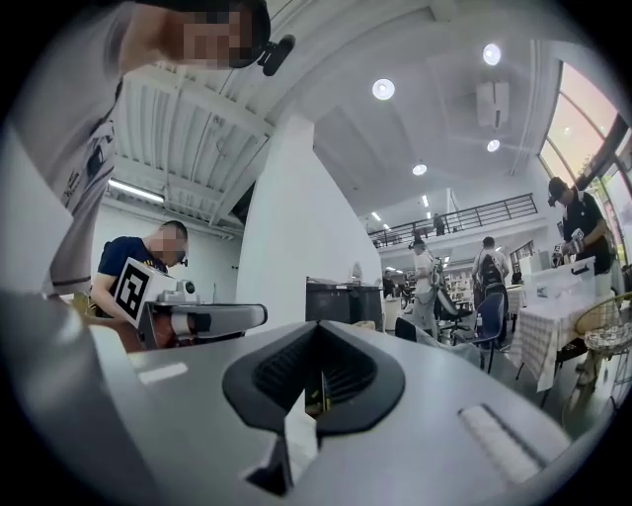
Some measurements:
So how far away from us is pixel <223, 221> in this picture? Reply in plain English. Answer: In this image, the depth of pixel <223, 221> is roughly 324 cm.
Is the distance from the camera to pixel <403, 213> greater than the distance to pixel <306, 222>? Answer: yes
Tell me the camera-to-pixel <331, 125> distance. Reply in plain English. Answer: The camera is separated from pixel <331, 125> by 389 cm.
